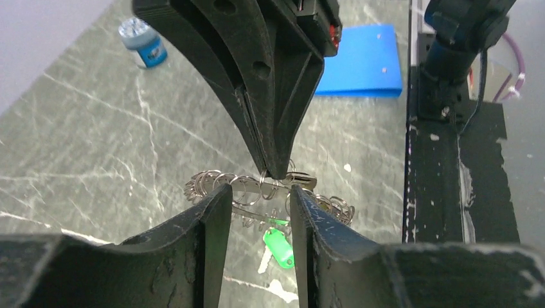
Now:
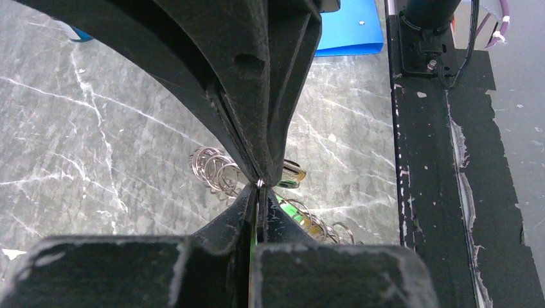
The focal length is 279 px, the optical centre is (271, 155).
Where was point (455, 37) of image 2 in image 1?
[470, 89]
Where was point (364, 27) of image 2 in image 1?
[386, 74]
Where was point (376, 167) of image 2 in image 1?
[385, 197]
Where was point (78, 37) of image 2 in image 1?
[144, 64]
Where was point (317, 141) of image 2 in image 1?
[334, 169]
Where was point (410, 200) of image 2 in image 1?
[415, 231]
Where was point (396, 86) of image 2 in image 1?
[411, 127]
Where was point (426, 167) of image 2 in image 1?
[432, 203]
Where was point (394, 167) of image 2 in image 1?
[402, 199]
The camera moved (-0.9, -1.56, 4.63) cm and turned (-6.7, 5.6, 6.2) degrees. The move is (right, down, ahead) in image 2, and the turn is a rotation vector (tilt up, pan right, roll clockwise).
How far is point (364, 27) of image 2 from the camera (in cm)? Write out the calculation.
Same point in image 1: (386, 74)
Lens distortion: small
Without the rotation = (386, 74) rotated by (6.7, -5.6, -6.2) degrees = (348, 30)
Shift in x = 348 - 364 = -16 px
Pixels from centre = 348 - 271 = 77 px
Depth = (focal length × move right - pixels from centre × move ahead) / shift = (279 × (-0.9) - 77 × 4.63) / (-16) = (-251.1 - 356.51) / (-16) = -607.61 / (-16) = 38.0 cm
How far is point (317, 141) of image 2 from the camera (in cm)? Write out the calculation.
Same point in image 1: (334, 169)
Lens distortion: small
Without the rotation = (334, 169) rotated by (6.7, -5.6, -6.2) degrees = (305, 131)
Shift in x = 305 - 317 = -12 px
Pixels from centre = 305 - 271 = 34 px
Depth = (focal length × move right - pixels from centre × move ahead) / shift = (279 × (-0.9) - 34 × 4.63) / (-12) = (-251.1 - 157.42) / (-12) = -408.52 / (-12) = 34.0 cm
